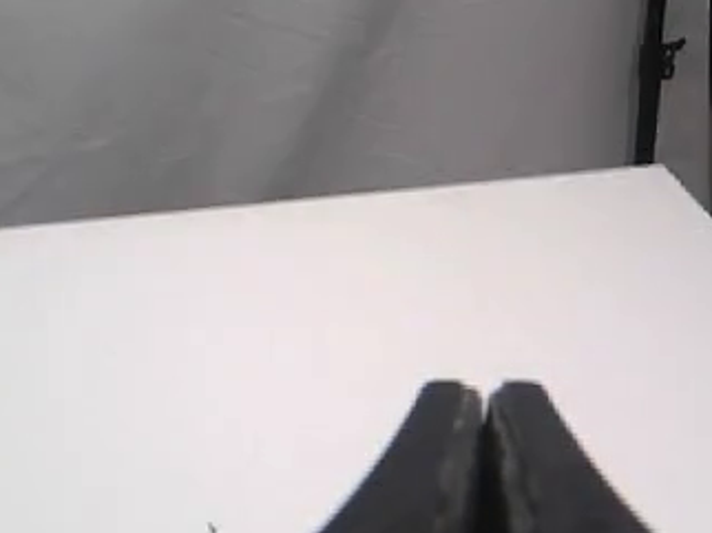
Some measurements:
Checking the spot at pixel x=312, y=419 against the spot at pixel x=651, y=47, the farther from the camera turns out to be the spot at pixel x=651, y=47.
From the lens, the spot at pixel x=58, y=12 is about 102.8 centimetres away.
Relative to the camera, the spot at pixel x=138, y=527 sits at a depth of 44.7 centimetres.
